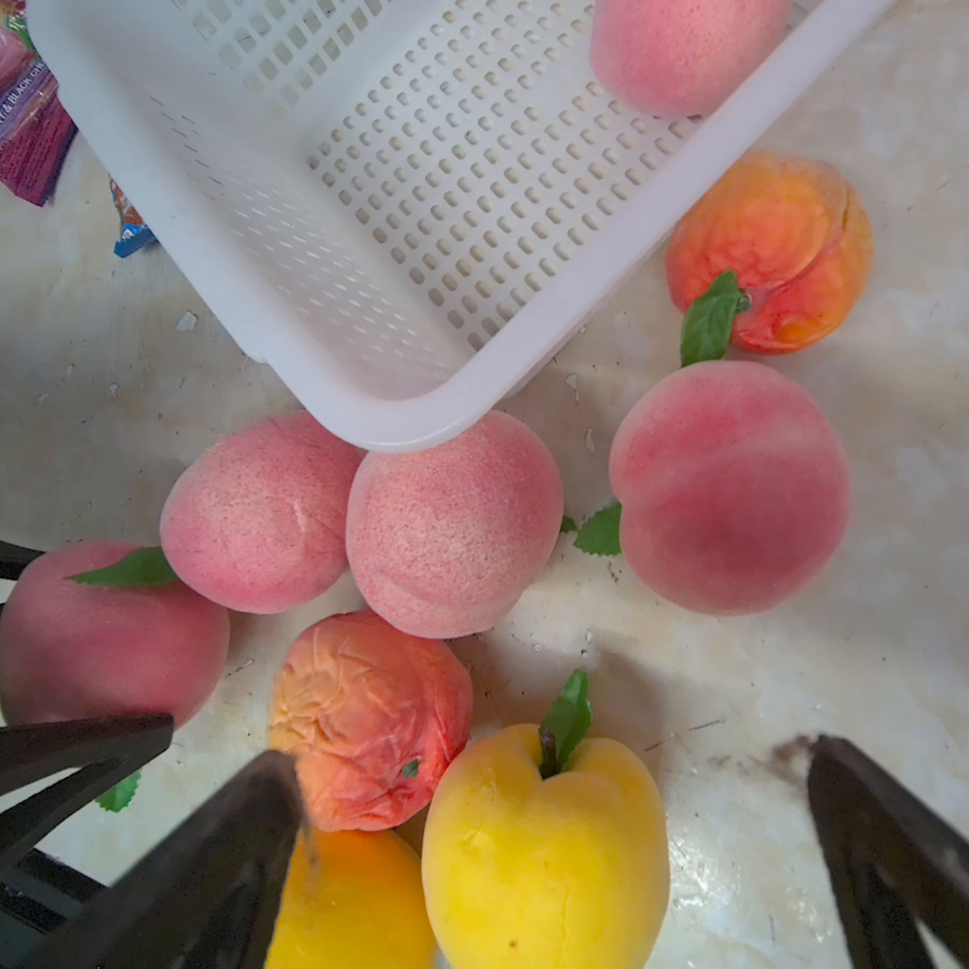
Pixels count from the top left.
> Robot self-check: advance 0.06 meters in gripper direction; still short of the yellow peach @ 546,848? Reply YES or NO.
NO
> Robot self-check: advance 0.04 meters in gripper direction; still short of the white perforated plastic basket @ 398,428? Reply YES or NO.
YES
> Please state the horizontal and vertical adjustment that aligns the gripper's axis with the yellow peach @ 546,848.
It's 0.003 meters left and 0.077 meters down in the gripper's frame.
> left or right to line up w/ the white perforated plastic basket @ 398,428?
My answer: left.
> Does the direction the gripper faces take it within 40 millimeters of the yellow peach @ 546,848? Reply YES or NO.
NO
